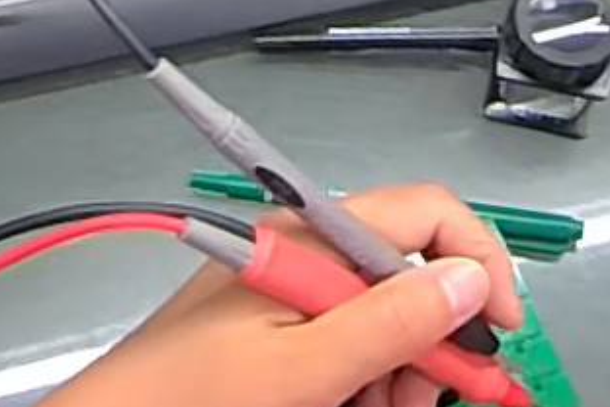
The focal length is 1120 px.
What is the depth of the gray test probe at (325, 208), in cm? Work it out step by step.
Edges: (149, 70), (491, 356)
Physical size ≈ 11.8 cm
Apparent size = √((491 - 149)² + (356 - 70)²) = 446 px
Depth = focal length · physical size / apparent size = 1120 · 11.8 / 446 = 29.6 cm
